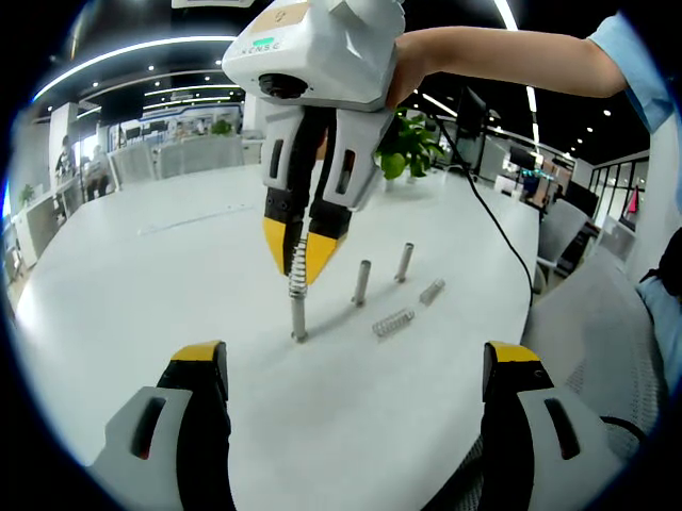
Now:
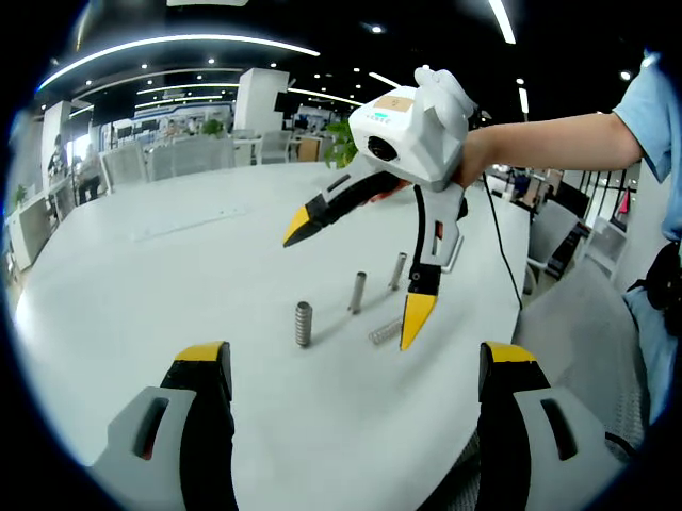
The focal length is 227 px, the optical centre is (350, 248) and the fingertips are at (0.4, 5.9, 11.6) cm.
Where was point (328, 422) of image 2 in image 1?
[328, 418]
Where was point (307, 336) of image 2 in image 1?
[303, 328]
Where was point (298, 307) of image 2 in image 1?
[292, 297]
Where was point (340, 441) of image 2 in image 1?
[340, 439]
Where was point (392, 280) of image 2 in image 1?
[399, 272]
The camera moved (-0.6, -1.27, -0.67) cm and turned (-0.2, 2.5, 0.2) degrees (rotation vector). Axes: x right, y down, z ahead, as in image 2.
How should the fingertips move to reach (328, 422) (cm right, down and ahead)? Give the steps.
Match in image 1: (328, 418)
Lens distortion: too large to triangulate
Depth by eye: about 14.8 cm
Right of the camera: about -1.9 cm
Down from the camera: about 14.7 cm
From the fingertips = (right, down, depth) - fingertips = (-1.9, 14.7, 14.8) - (0.4, 5.9, 11.6) = (-2.3, 8.8, 3.2) cm
Would closing now pinch that exact spot? no
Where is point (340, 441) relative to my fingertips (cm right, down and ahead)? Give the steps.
Match in image 1: (340, 439)
Lens distortion: too large to triangulate
Depth by eye: about 13.3 cm
Right of the camera: about -0.8 cm
Down from the camera: about 15.7 cm
From the fingertips = (right, down, depth) - fingertips = (-0.8, 15.7, 13.3) - (0.4, 5.9, 11.6) = (-1.2, 9.8, 1.7) cm
Would closing now pinch that exact spot? no
